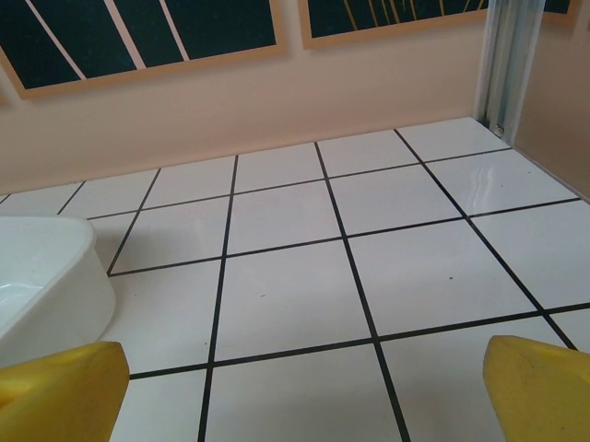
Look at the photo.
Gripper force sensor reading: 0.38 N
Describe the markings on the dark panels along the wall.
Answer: thin pale and yellowish stripes
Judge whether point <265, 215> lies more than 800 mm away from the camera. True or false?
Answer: false
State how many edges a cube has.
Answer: 12 edges
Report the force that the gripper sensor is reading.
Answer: 0.38 N
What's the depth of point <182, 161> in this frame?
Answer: 498 mm
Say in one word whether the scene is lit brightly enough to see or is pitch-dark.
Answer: bright
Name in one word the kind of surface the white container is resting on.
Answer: tile
